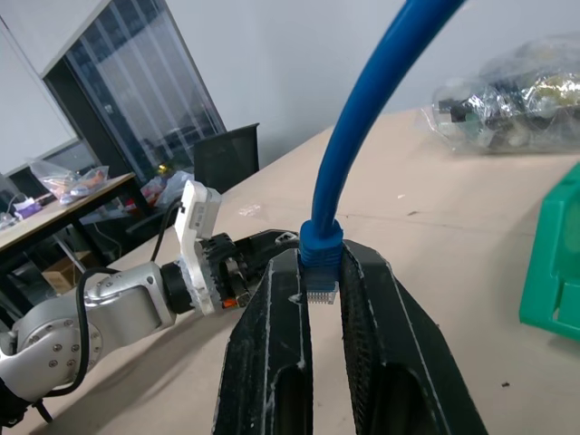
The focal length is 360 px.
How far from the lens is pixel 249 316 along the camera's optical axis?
70 mm

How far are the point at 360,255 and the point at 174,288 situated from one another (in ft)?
0.785

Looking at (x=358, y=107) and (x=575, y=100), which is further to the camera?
(x=575, y=100)

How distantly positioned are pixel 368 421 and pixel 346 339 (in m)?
0.018

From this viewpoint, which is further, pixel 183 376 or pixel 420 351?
pixel 183 376

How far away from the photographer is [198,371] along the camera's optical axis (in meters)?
0.281

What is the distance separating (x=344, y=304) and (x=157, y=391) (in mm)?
255

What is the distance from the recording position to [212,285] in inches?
11.26

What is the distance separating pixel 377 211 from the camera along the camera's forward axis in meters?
0.397

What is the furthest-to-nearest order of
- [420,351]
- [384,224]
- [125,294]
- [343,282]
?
[384,224] → [125,294] → [343,282] → [420,351]

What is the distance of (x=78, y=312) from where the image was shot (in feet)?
0.856

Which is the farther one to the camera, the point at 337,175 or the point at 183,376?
the point at 183,376

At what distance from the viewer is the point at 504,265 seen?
0.250 meters

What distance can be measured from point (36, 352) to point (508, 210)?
389 mm

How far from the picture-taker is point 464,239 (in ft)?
0.965

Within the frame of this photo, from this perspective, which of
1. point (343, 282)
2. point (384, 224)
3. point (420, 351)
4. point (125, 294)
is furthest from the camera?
point (384, 224)

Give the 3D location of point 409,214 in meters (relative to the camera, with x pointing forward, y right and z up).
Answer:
(0.367, 0.128, 0.003)

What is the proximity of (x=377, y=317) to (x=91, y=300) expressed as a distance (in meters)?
0.275

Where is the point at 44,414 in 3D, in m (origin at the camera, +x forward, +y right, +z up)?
(0.296, -0.201, -0.166)

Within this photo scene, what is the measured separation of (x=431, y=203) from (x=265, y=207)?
26.5 cm

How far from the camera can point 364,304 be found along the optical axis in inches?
2.70

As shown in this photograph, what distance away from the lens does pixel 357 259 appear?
0.083 m

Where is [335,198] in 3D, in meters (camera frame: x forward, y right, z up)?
(0.075, 0.011, 0.004)
